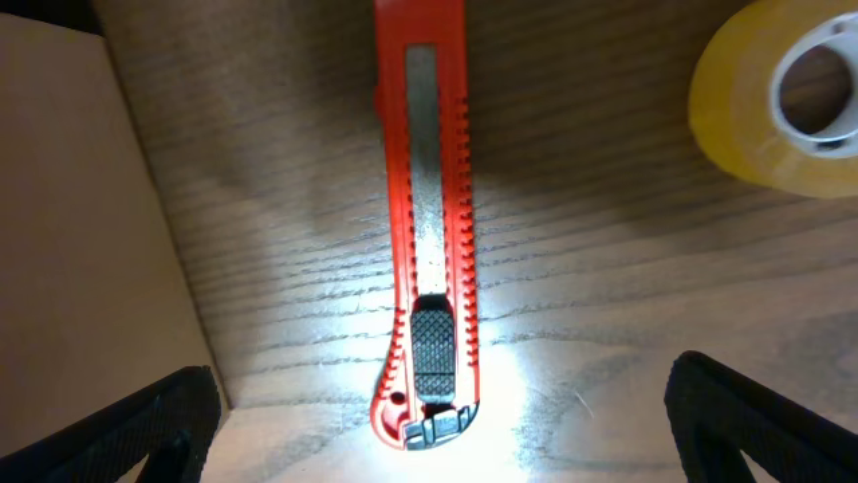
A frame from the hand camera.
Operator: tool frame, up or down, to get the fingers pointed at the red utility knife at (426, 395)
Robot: down
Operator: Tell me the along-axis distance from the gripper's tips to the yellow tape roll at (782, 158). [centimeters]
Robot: 3.7
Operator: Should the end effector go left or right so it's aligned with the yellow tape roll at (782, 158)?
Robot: right
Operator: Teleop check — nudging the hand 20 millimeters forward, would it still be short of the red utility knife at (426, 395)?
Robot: Yes
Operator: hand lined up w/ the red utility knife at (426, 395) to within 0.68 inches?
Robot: No
